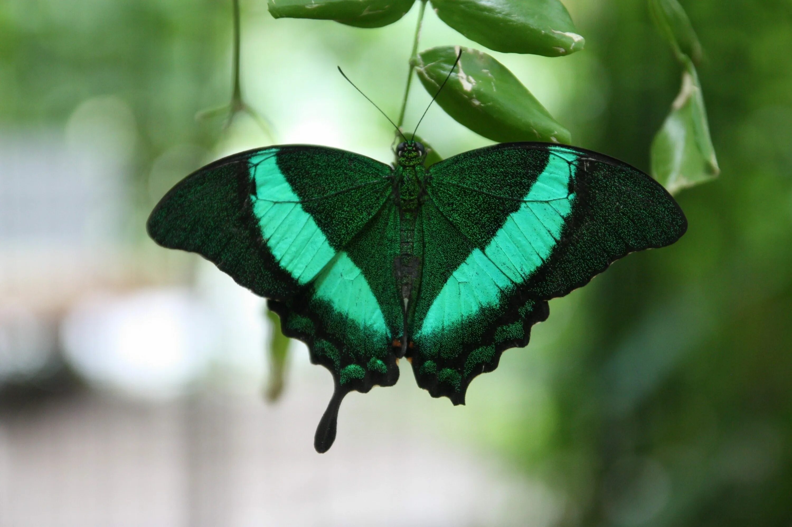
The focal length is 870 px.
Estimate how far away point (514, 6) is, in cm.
14.2
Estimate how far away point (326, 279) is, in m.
0.173
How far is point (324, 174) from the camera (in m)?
0.167
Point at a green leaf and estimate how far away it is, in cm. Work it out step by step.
Location: (486, 96)
Edge pixels: (418, 55), (567, 142)
Span in pixels = √((567 - 418)² + (142 - 55)²) = 173 px
Real span ≈ 2.9 cm
Depth = focal length × real span / span in pixels = 870 × 2.9 / 173 = 14.6 cm
